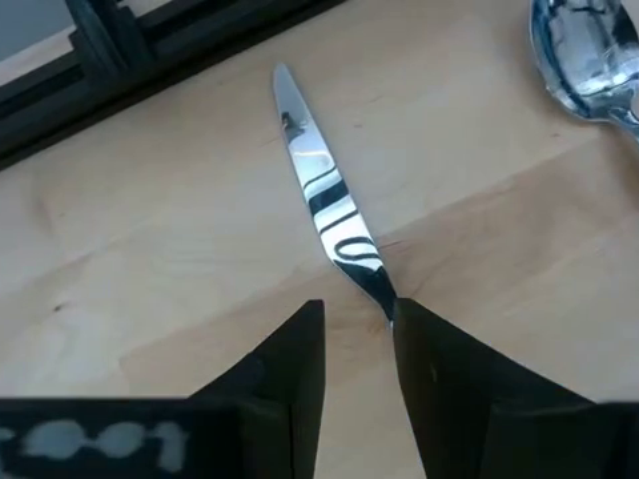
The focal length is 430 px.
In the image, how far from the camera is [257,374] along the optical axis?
2.64 inches

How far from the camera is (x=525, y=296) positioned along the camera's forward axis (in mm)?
160

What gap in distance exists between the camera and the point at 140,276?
176mm

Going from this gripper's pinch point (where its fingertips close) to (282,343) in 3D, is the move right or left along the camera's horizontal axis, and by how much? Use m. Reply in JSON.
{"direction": "left", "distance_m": 0.018}

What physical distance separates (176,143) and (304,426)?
0.477ft

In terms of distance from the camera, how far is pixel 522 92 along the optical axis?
16.8cm

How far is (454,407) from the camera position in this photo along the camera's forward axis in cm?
7.0

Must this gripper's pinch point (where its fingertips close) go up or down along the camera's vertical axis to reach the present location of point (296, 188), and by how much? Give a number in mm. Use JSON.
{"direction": "up", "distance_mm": 41}

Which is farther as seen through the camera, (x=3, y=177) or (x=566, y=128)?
(x=3, y=177)

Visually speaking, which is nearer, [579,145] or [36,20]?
[579,145]

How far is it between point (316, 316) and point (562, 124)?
13.3cm

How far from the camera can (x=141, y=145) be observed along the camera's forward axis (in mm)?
182

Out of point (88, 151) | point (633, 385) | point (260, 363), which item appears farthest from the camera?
point (88, 151)

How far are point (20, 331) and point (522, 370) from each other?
19.4 cm

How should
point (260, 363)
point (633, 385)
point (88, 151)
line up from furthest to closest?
point (88, 151)
point (633, 385)
point (260, 363)

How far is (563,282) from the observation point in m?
0.159

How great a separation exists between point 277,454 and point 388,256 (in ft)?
0.417

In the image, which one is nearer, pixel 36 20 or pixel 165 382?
pixel 165 382

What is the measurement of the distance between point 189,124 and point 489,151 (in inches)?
4.79

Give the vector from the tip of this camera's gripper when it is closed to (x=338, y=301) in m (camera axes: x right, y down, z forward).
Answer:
(-0.004, 0.004, 0.058)

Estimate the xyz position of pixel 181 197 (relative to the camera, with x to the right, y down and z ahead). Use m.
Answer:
(-0.057, -0.017, 0.178)

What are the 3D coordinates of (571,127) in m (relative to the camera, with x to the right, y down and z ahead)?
(0.097, -0.043, 0.165)

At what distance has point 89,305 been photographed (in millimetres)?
178

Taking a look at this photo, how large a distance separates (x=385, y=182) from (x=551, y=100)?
7.2 cm

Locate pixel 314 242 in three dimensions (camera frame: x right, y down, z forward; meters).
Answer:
(-0.002, 0.001, 0.170)

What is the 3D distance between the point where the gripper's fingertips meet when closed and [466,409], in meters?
0.045

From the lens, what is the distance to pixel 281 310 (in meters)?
0.169
